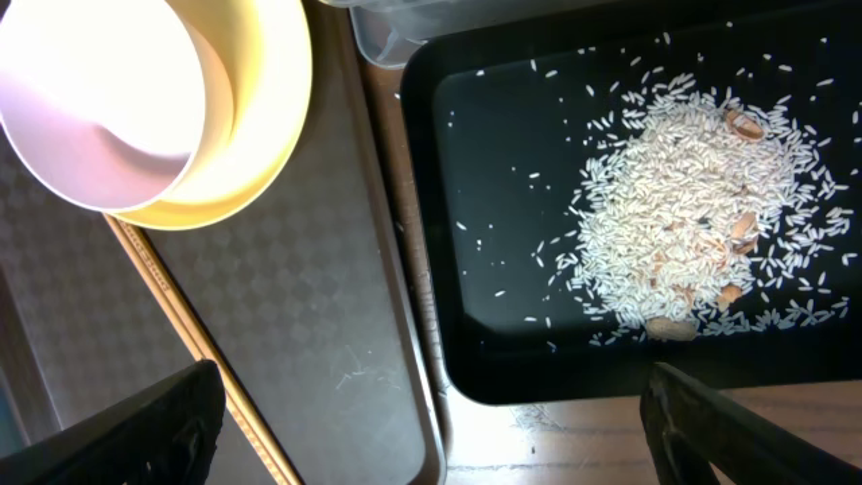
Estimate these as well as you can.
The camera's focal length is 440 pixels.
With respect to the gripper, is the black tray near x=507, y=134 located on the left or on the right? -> right
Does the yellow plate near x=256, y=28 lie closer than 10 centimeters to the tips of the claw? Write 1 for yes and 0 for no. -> 0
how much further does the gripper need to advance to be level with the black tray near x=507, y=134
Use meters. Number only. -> 0.176
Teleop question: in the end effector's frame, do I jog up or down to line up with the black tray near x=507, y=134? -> up
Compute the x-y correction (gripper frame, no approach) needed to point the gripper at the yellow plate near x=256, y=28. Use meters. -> left: 0.098, up: 0.078
